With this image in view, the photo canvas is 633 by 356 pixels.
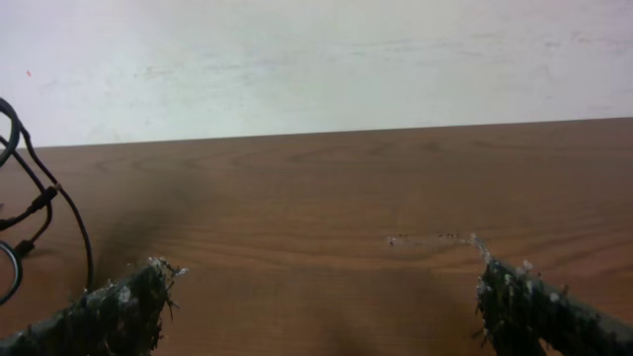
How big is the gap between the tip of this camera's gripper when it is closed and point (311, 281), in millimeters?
232

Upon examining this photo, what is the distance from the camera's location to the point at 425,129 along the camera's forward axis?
0.591 metres

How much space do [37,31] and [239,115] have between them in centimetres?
41.7

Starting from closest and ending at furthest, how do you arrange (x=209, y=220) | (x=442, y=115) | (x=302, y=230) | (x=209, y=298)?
(x=209, y=298)
(x=302, y=230)
(x=209, y=220)
(x=442, y=115)

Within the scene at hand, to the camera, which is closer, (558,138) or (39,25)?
(558,138)

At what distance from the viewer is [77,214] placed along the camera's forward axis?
0.469 meters

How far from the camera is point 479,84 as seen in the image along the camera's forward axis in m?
0.545

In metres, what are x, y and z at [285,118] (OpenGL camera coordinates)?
(-0.055, 0.113, -0.627)

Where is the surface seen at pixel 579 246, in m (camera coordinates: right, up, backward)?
(0.262, -0.069, -0.313)

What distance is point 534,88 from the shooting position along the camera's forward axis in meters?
0.535

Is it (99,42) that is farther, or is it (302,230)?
(99,42)

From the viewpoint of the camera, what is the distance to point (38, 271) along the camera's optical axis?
0.373 metres

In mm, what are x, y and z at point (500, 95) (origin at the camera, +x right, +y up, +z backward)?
(323, 139, -548)

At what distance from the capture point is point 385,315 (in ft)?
0.900

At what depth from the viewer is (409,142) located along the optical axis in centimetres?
55.0

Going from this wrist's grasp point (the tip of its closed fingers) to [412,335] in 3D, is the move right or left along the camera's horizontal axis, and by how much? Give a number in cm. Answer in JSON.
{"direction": "right", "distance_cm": 8.0}

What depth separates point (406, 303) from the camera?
11.15 inches

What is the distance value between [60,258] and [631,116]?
880 mm

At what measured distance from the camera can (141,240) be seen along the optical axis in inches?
15.79

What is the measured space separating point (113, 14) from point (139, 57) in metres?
0.081

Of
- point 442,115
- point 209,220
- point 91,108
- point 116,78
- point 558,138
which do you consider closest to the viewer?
point 209,220

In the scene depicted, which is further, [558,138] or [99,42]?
[99,42]

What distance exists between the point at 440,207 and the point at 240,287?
0.822 feet

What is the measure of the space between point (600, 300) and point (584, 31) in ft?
1.417

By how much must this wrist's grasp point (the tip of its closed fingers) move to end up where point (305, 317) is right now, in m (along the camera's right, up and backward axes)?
(-0.007, -0.090, -0.187)

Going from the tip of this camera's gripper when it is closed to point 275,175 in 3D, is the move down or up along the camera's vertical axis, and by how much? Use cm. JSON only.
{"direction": "up", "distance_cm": 3.6}

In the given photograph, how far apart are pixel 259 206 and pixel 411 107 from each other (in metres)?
0.333
